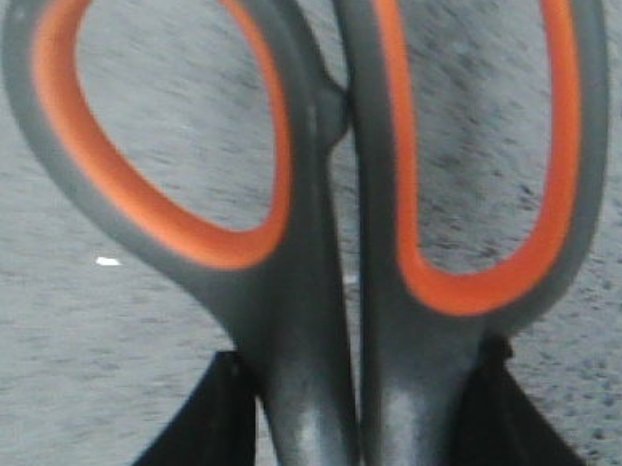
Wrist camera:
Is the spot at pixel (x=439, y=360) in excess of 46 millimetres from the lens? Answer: yes
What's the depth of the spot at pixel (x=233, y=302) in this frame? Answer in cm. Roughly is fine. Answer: The spot at pixel (x=233, y=302) sits about 11 centimetres away.
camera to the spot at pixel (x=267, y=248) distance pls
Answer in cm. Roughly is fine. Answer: Its depth is about 11 centimetres.
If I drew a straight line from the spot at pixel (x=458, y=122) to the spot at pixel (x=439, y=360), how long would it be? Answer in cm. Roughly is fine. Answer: Approximately 13 centimetres.
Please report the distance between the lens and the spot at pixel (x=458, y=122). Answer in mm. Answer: Looks like 232 millimetres.
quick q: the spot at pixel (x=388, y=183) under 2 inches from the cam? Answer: no
